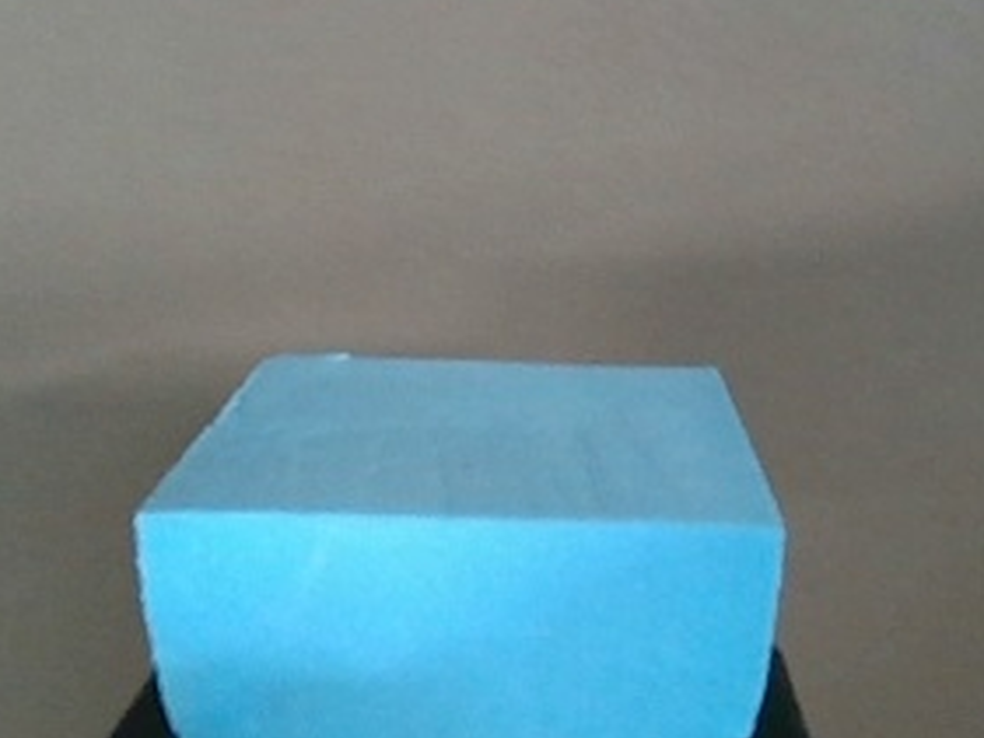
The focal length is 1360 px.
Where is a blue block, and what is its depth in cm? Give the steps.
Pixel: (460, 599)
Endpoints: (174, 710), (751, 718)
Apparent size = sqrt((751 - 174)**2 + (718 - 710)**2) = 577 px
Real size ~ 5.6 cm
Distance = focal length * real size / apparent size = 1360 * 5.6 / 577 = 13.2 cm
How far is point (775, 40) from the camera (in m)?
0.272
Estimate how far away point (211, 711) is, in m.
0.130
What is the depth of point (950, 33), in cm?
27.8
